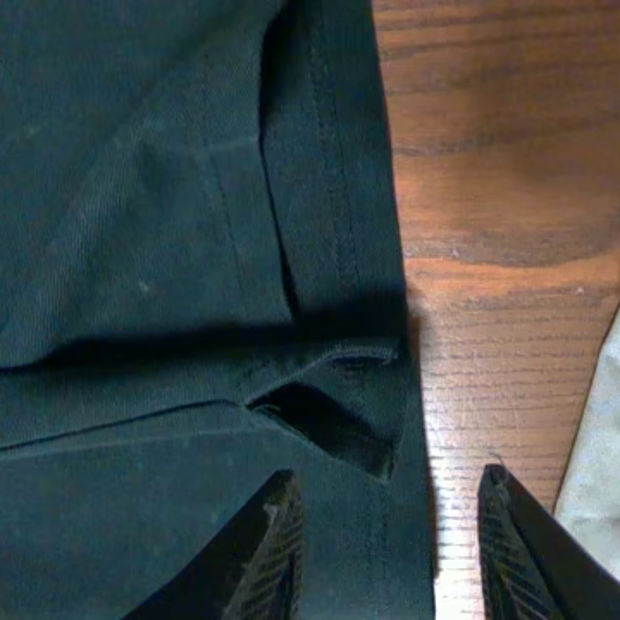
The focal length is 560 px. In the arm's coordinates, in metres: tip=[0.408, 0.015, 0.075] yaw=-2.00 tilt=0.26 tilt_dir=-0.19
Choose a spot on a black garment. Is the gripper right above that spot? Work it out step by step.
Black garment: at (124, 290)
Spot straight below the gripper: (403, 374)
Error right in the image ~ -0.090 m
Error up in the image ~ 0.025 m
Image right, in the arm's axes = (cos(yaw), sin(yaw)) = (cos(-2.00), sin(-2.00)) = (-0.416, -0.909)
Image up, in the arm's axes = (-sin(yaw), cos(yaw)) = (0.909, -0.416)
Move = error right * image right + error up * image up = -0.090 * (-0.416, -0.909) + 0.025 * (0.909, -0.416) = (0.060, 0.071) m
Goal = tip + move = (0.408, 0.015) + (0.060, 0.071) = (0.468, 0.086) m
Length of the move = sqrt(0.060**2 + 0.071**2) = 0.093 m
Lined up (within 0.02 m)? 0.093 >= 0.02, so no
